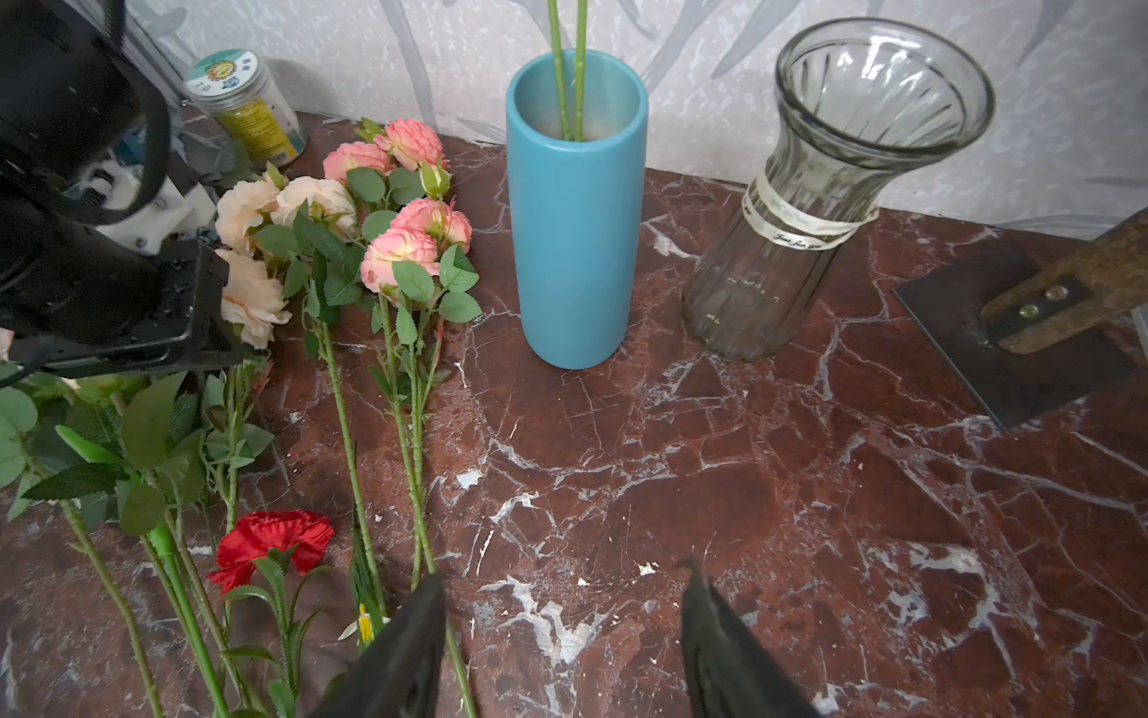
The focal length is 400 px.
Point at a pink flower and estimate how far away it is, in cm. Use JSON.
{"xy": [353, 155], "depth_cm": 41.7}
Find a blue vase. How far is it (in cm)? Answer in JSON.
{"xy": [576, 183], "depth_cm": 20.0}
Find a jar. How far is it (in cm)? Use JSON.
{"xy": [882, 96], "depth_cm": 22.8}
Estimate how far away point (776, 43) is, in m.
0.370
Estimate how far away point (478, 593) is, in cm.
30.9
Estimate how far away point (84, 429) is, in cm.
29.9
